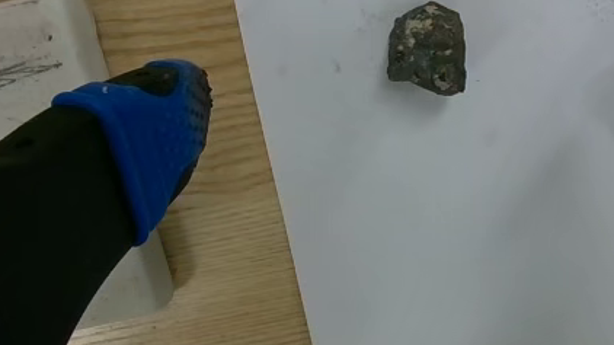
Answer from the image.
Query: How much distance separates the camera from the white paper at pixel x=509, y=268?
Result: 18.2 cm
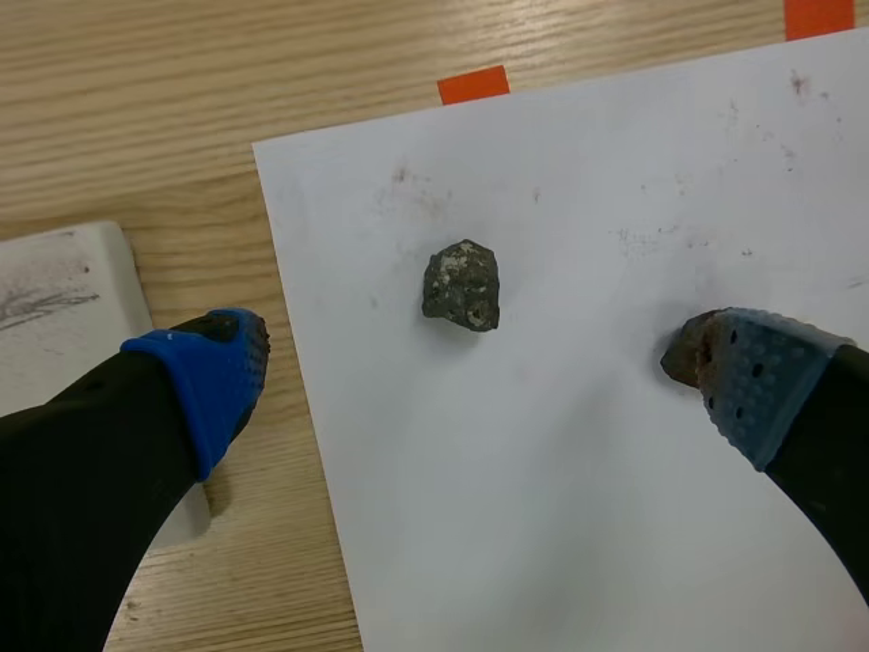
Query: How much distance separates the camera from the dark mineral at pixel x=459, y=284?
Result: 15.3 cm
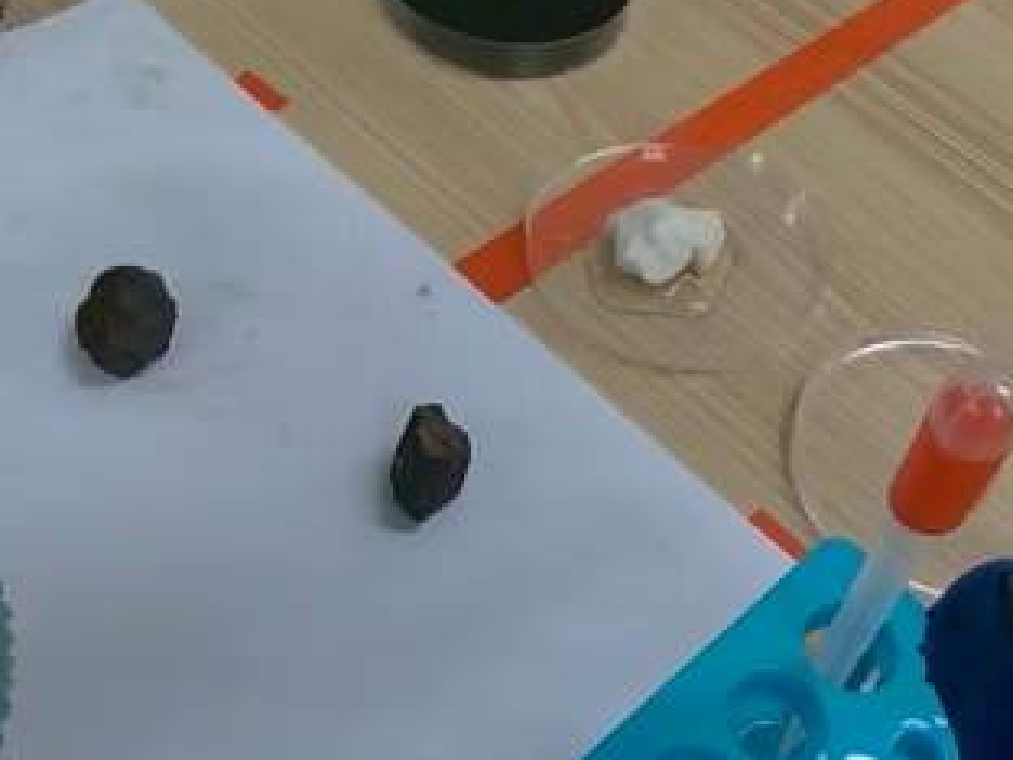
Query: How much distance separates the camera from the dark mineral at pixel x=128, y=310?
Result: 32.6 cm
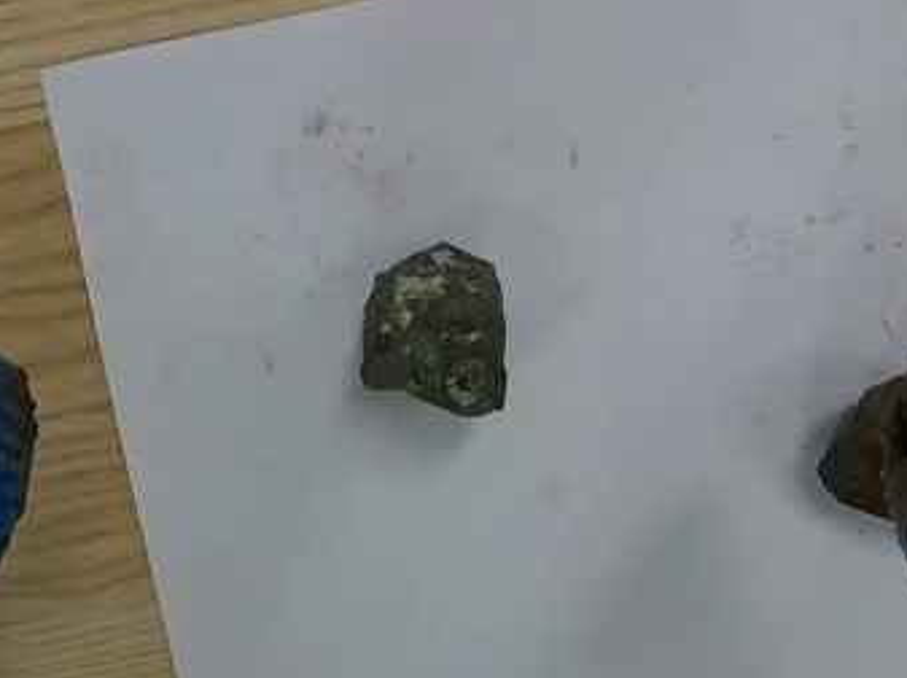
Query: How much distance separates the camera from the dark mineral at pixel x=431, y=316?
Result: 16.0 cm
